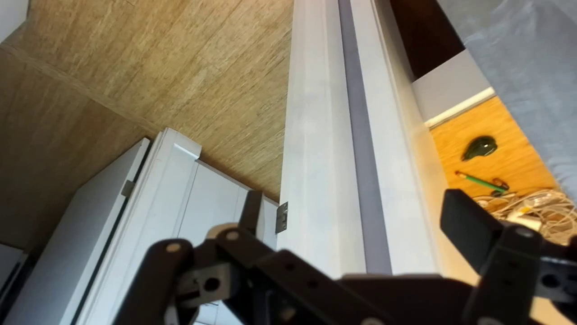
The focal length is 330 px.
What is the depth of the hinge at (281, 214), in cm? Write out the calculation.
Real span ≈ 5.6 cm
Edges: (281, 232), (282, 203)
Span in the image = √((282 − 281)² + (232 − 203)²) = 29 px
Depth = focal length × real span ÷ span in the image = 330 × 5.6 ÷ 29 = 63.7 cm
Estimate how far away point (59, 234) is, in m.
2.17
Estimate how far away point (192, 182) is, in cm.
190.1
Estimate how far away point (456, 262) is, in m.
0.47
